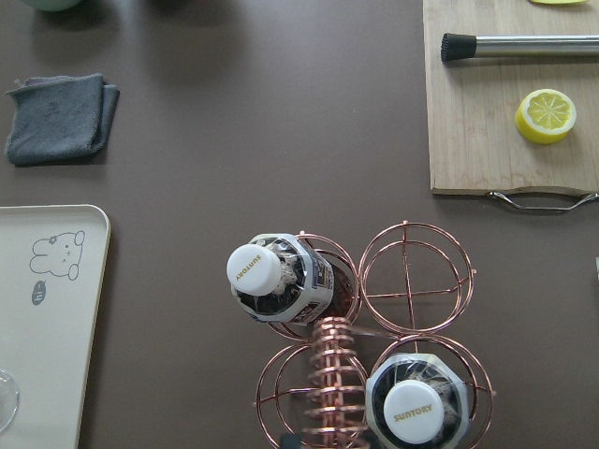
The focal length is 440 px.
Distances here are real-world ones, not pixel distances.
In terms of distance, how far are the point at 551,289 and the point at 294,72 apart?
0.40 metres

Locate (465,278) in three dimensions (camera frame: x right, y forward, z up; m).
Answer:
(0.175, 0.461, -0.054)

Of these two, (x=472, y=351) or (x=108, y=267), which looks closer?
(x=472, y=351)

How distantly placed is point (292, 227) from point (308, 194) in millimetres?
45

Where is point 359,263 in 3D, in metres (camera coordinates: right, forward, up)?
(0.066, 0.478, -0.040)

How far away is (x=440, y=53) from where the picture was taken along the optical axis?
0.55 metres

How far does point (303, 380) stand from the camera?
1.462ft

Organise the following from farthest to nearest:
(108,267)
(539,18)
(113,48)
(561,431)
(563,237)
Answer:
1. (113,48)
2. (539,18)
3. (108,267)
4. (563,237)
5. (561,431)

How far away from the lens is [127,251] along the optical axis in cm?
50.9

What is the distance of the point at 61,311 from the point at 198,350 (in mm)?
168

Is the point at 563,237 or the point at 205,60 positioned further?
the point at 205,60

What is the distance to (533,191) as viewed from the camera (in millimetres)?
483

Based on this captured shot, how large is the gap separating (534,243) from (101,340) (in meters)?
0.48

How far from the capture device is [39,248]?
52.0 cm

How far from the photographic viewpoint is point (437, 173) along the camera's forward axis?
19.28 inches

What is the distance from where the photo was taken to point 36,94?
0.58 m

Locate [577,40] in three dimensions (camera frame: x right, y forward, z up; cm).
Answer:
(32.7, 50.8, 21.9)

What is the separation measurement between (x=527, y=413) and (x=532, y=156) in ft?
0.89

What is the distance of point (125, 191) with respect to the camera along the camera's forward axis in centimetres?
53.6

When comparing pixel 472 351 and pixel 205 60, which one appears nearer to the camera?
pixel 472 351

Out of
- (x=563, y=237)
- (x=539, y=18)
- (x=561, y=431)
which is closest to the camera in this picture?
(x=561, y=431)

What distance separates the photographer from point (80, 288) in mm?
498

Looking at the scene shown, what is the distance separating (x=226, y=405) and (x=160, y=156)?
307 mm
